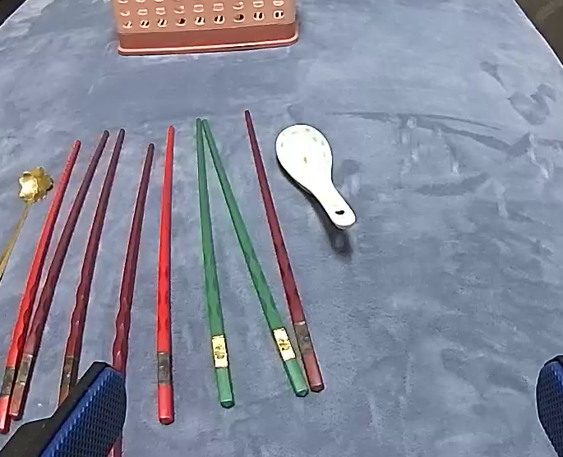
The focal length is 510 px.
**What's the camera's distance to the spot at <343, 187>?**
~35.0 centimetres

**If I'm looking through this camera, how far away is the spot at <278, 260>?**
~31.0 centimetres

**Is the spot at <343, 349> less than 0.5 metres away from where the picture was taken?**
Yes

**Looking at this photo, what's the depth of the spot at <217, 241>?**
~32.4 centimetres

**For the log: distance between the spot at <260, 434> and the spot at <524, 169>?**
~27.2 centimetres

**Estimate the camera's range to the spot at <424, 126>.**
~39.2 centimetres

